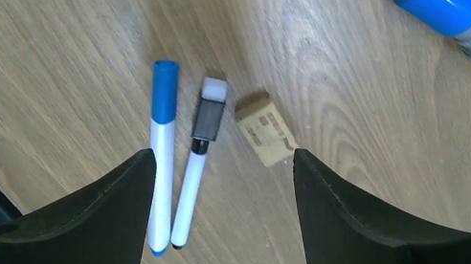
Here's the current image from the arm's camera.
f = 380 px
Query: Determine the left-right offset of the blue-capped marker seen at (164,68) from the fingertips. I need it in metres.
Result: left by 0.029 m
Query: What advance is still needed to bring the fingertips level with the blue-capped marker seen at (164,68) in metres?
Result: 0.049 m
Query: For alignment with the tan block, what lateral step should the arm take in metres?
Result: right by 0.018 m
Query: Is the white marker seen at (213,99) at a distance of less than 0.1 m from the tips of the gripper fingers?
Result: yep
